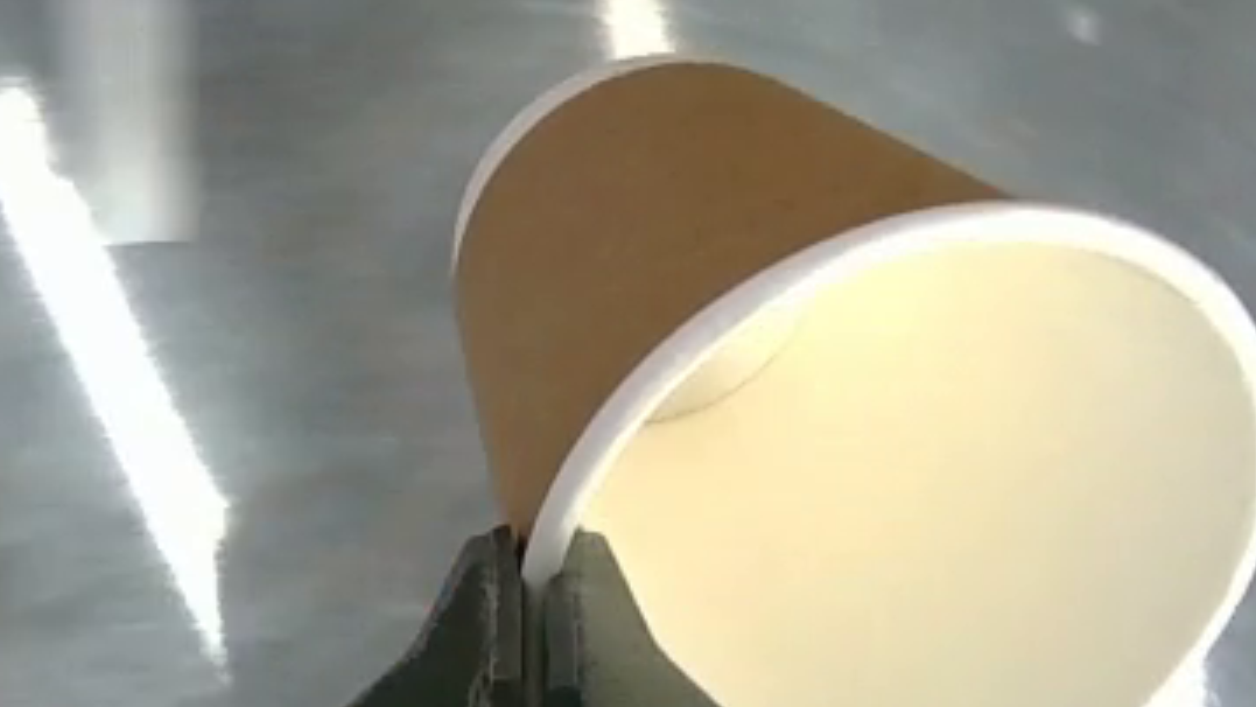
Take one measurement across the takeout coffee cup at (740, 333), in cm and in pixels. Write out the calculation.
True size: about 12.0 cm
Edge pixels: (488, 151), (1195, 661)
Size in the image = sqrt((1195 - 488)^2 + (661 - 151)^2) = 872 px
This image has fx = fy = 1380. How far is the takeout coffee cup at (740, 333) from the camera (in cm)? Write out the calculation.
Distance from the camera = focal length * true size / size in the image = 1380 * 12.0 / 872 = 19.0 cm
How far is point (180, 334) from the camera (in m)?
0.321
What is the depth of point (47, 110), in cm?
29.6
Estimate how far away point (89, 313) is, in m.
0.314
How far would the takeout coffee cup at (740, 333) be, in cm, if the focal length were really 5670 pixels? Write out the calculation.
Distance from the camera = focal length * true size / size in the image = 5670 * 12.0 / 872 = 78.0 cm
